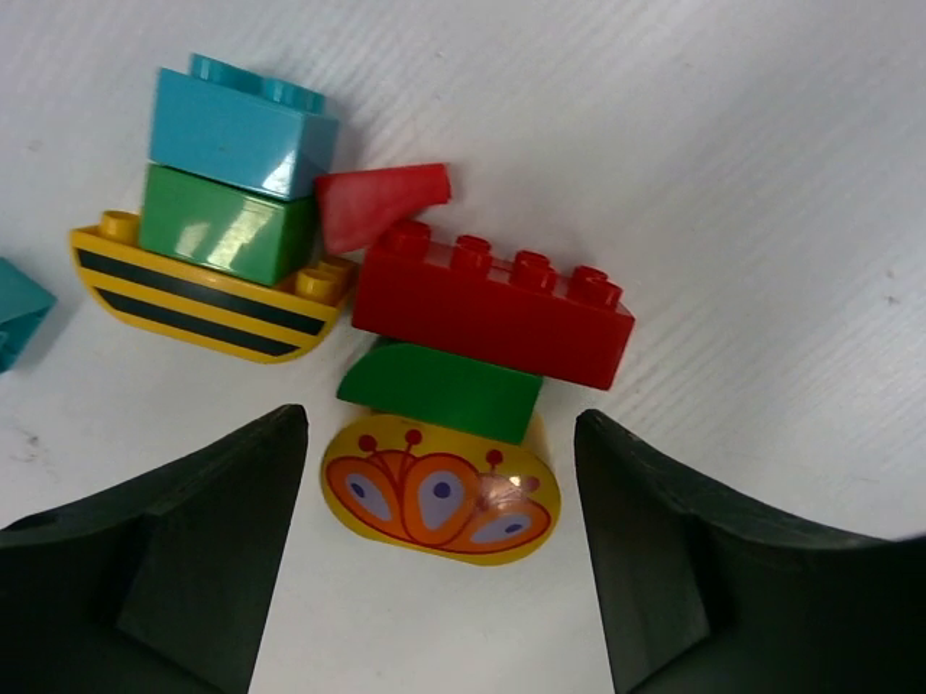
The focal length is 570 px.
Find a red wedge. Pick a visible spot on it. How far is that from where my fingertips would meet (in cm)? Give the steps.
Where the fingertips would meet: at (436, 419), depth ~ 14.9 cm
Red wedge: at (379, 203), depth ~ 13.8 cm
Forward = object depth - fingertip depth = 13.8 - 14.9 = -1.1 cm
Right of the fingertips ~ -1.3 cm
Down from the fingertips ~ -5.4 cm
Total distance = sqrt(forward**2 + right**2 + down**2) = sqrt((-1.1)**2 + (-1.3)**2 + (-5.4)**2) = 5.7 cm
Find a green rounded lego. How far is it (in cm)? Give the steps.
Pixel: (442, 392)
Edge pixels: (352, 367), (532, 411)
Span in pixels = sqrt((532 - 352)**2 + (411 - 367)**2) = 185 px
Physical span ~ 4.5 cm
Depth = focal length * physical span / span in pixels = 570 * 4.5 / 185 = 13.9 cm
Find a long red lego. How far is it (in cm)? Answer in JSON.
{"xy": [492, 304], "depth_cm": 13.0}
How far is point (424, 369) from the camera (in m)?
0.14
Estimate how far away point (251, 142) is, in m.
0.12
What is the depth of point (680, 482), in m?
0.09
